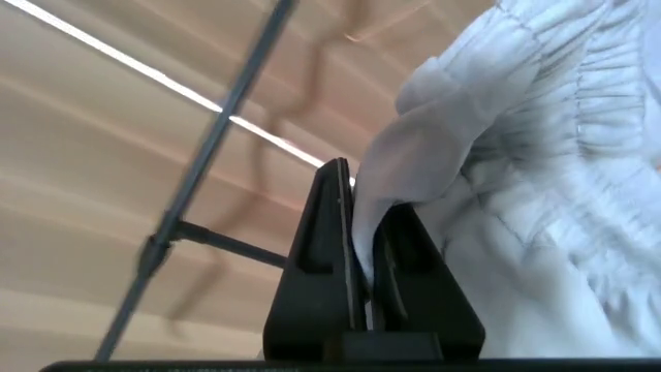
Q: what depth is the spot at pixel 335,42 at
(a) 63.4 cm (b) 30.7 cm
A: a
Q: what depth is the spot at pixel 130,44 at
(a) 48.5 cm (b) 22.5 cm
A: a
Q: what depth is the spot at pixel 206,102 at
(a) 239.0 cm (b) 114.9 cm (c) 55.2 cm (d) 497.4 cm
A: c
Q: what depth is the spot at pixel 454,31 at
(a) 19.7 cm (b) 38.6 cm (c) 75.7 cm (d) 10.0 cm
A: c
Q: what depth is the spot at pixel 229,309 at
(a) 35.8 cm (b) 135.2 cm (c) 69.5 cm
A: c
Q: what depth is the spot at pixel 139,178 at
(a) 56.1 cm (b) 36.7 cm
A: a
